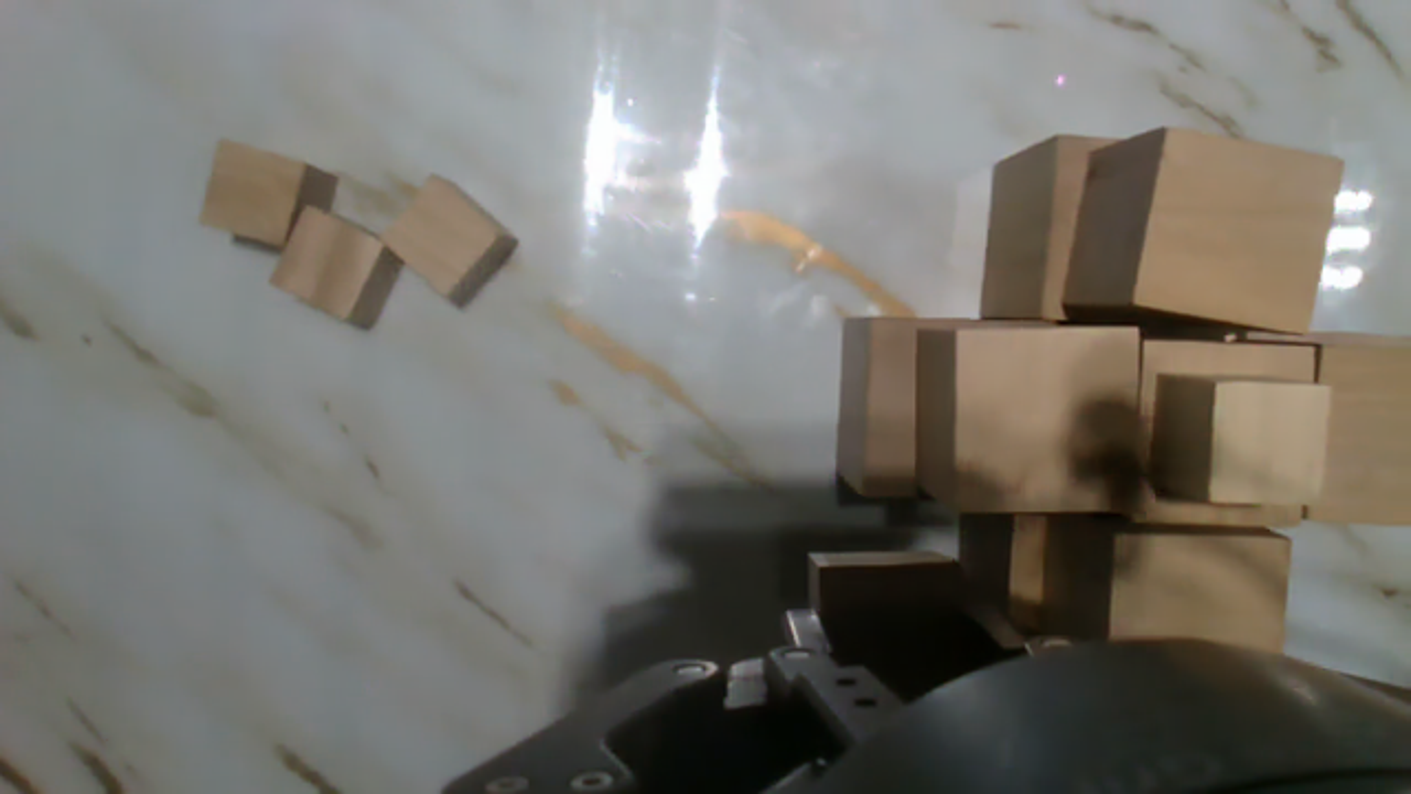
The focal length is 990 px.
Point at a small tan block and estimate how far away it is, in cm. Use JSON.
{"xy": [340, 267], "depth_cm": 33.8}
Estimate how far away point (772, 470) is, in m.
0.378
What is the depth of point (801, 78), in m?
0.366
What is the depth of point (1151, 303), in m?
0.265
